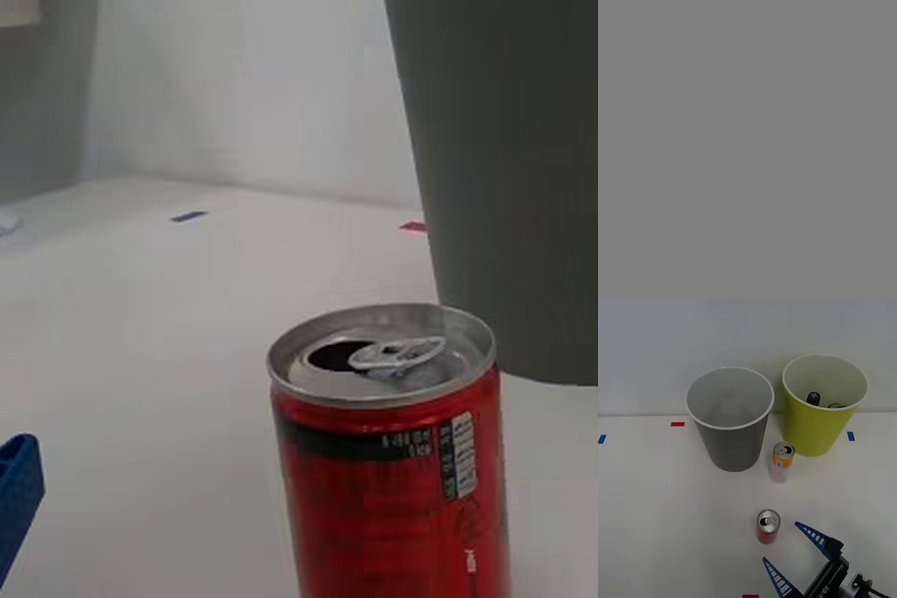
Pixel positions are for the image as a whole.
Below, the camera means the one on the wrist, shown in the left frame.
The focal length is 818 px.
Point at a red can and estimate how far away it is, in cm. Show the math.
Position in the image: (398, 547)
Opposite edges: (294, 555), (507, 537)
Apparent span = √((507 - 294)² + (555 - 537)²) = 214 px
Real span ≈ 4.8 cm
Depth = focal length · real span / apparent span = 818 · 4.8 / 214 = 18.3 cm
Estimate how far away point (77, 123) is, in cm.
106.4
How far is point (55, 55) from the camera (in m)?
1.056
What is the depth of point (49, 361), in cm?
46.7
